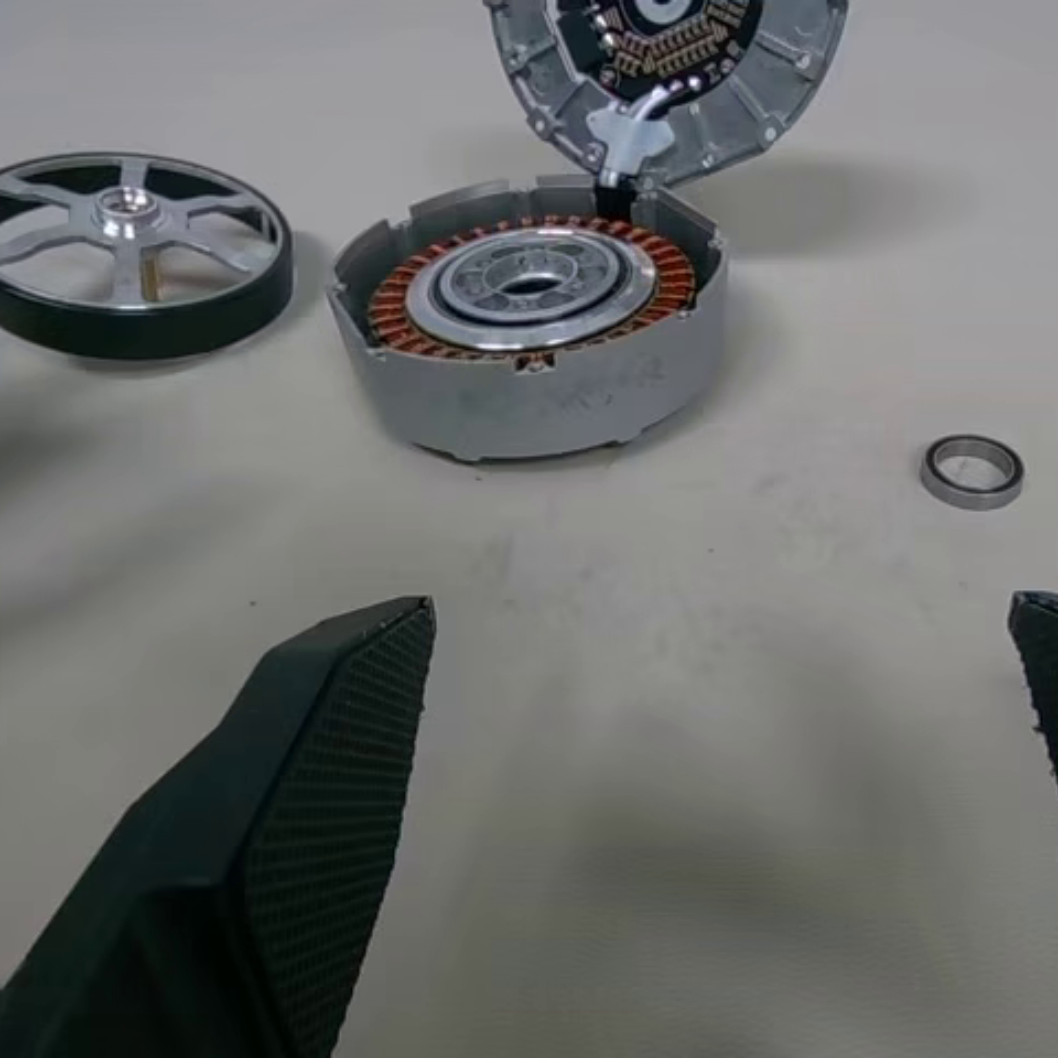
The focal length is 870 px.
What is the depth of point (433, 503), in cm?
18.4
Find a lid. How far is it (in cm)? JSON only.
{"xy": [660, 93], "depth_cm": 21.9}
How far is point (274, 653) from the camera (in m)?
0.079
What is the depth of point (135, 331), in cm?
21.8
